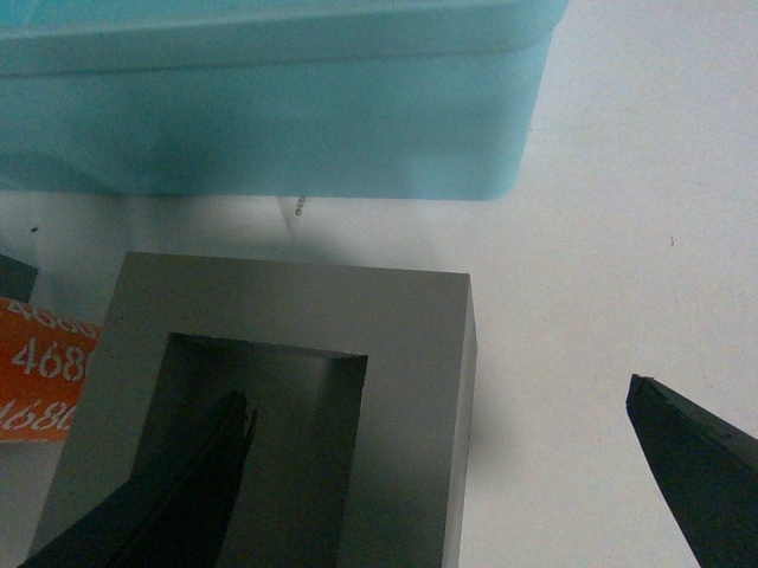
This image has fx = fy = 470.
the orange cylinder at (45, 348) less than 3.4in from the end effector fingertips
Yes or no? no
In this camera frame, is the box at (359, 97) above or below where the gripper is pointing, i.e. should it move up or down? up
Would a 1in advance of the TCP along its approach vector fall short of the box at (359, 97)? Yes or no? yes
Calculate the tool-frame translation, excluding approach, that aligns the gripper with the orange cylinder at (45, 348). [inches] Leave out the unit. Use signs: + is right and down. [-4.7, 1.0]
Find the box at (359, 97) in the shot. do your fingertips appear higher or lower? lower
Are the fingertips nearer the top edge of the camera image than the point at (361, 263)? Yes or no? no
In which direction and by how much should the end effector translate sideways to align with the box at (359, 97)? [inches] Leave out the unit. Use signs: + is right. -0.5
